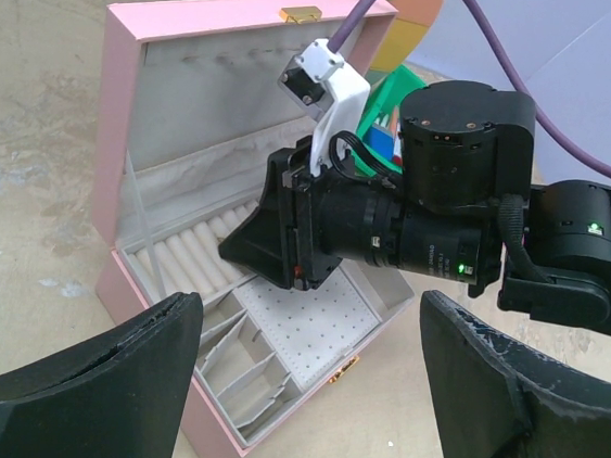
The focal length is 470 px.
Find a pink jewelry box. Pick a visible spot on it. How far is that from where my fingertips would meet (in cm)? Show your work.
Where the fingertips would meet: at (309, 301), depth ≈ 14.8 cm
Pink jewelry box: at (200, 114), depth ≈ 31.5 cm
Forward = object depth − fingertip depth = 31.5 − 14.8 = 16.7 cm
Right of the fingertips ≈ -8.3 cm
Down from the fingertips ≈ -9.8 cm
Straight-line distance = √(forward² + right² + down²) = √(16.7² + (-8.3)² + (-9.8)²) = 21.1 cm
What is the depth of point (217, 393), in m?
0.342
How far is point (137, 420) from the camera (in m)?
0.098
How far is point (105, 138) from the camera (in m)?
0.270
